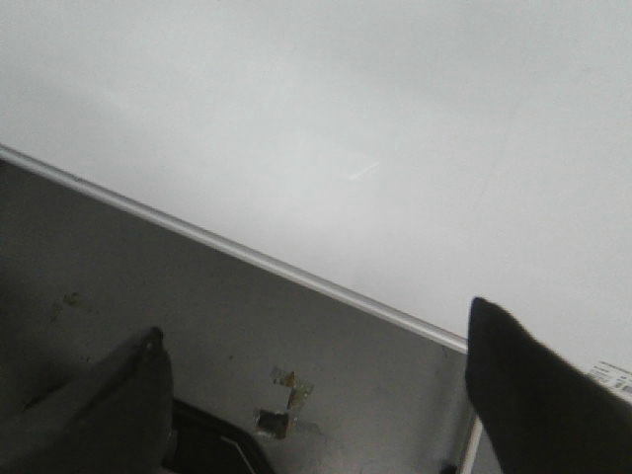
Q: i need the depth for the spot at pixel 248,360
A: 43 inches.
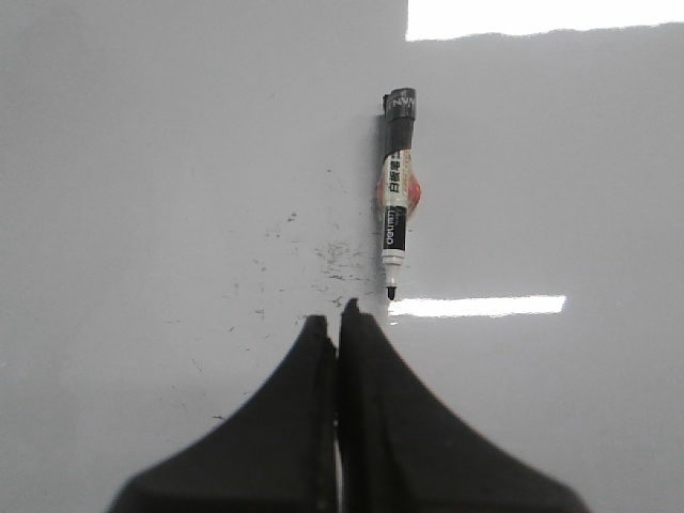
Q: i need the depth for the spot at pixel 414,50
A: 15 inches.
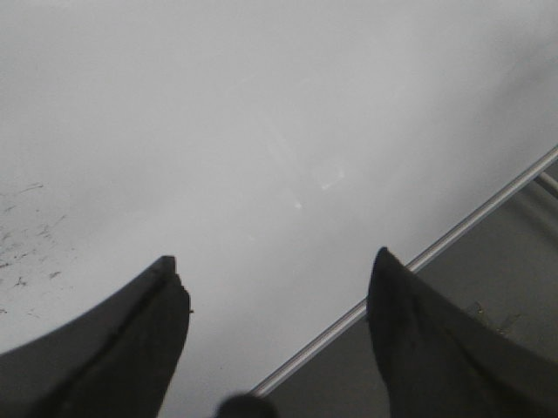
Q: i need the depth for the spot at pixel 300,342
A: 17 inches.
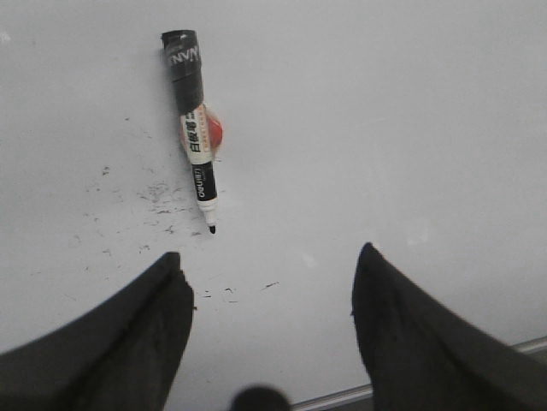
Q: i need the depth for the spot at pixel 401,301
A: 4 inches.
